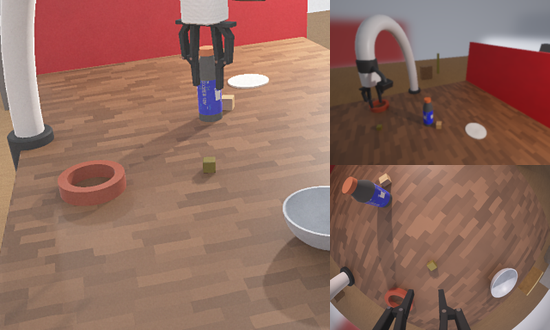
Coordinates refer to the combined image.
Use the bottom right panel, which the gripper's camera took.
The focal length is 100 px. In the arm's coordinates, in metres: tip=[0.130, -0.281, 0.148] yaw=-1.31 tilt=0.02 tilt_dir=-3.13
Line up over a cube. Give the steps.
Cube: pixel (432, 265)
Going straight down, the gripper lands at: (431, 259)
Gap right in the picture ≈ 0.003 m
Gap up in the picture ≈ -0.008 m
Picture right, in the arm's axes = (cos(yaw), sin(yaw)) = (cos(-1.31), sin(-1.31)) = (0.258, -0.966)
Picture up, in the arm's axes = (-sin(yaw), cos(yaw)) = (0.966, 0.258)
Move = gap right × picture right + gap up × picture up = 0.003 × (0.258, -0.966) + (-0.008) × (0.966, 0.258) = (-0.007, -0.005) m
Target = tip + move = (0.130, -0.281) + (-0.007, -0.005) = (0.123, -0.286) m
Length of the move = √((-0.007)² + (-0.005)²) = 0.009 m
Lined up already (within 0.02 m)? 0.009 < 0.02, so yes
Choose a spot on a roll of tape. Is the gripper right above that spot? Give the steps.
Roll of tape: pixel (397, 292)
Going straight down, the gripper lands at: (431, 259)
Gap right in the picture ≈ -0.116 m
Gap up in the picture ≈ -0.104 m
Picture right, in the arm's axes = (cos(yaw), sin(yaw)) = (cos(-1.31), sin(-1.31)) = (0.258, -0.966)
Picture up, in the arm's axes = (-sin(yaw), cos(yaw)) = (0.966, 0.258)
Move = gap right × picture right + gap up × picture up = -0.116 × (0.258, -0.966) + (-0.104) × (0.966, 0.258) = (-0.130, 0.085) m
Target = tip + move = (0.130, -0.281) + (-0.130, 0.085) = (0.000, -0.196) m
Length of the move = √((-0.130)² + 0.085²) = 0.155 m
Lined up (within 0.02 m)? 0.155 ≥ 0.02, so no
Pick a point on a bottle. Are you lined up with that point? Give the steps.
Bottle: pixel (367, 192)
Going straight down, the gripper lands at: (431, 259)
Gap right in the picture ≈ -0.107 m
Gap up in the picture ≈ 0.164 m
Picture right, in the arm's axes = (cos(yaw), sin(yaw)) = (cos(-1.31), sin(-1.31)) = (0.258, -0.966)
Picture up, in the arm's axes = (-sin(yaw), cos(yaw)) = (0.966, 0.258)
Move = gap right × picture right + gap up × picture up = -0.107 × (0.258, -0.966) + 0.164 × (0.966, 0.258) = (0.131, 0.146) m
Target = tip + move = (0.130, -0.281) + (0.131, 0.146) = (0.261, -0.135) m
Length of the move = √(0.131² + 0.146²) = 0.196 m
Lined up (within 0.02 m)? 0.196 ≥ 0.02, so no
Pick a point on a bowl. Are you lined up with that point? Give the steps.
Bowl: pixel (503, 282)
Going straight down, the gripper lands at: (431, 259)
Gap right in the picture ≈ 0.259 m
Gap up in the picture ≈ -0.108 m
Picture right, in the arm's axes = (cos(yaw), sin(yaw)) = (cos(-1.31), sin(-1.31)) = (0.258, -0.966)
Picture up, in the arm's axes = (-sin(yaw), cos(yaw)) = (0.966, 0.258)
Move = gap right × picture right + gap up × picture up = 0.259 × (0.258, -0.966) + (-0.108) × (0.966, 0.258) = (-0.038, -0.278) m
Target = tip + move = (0.130, -0.281) + (-0.038, -0.278) = (0.092, -0.559) m
Length of the move = √((-0.038)² + (-0.278)²) = 0.281 m
Lined up (within 0.02 m)? 0.281 ≥ 0.02, so no
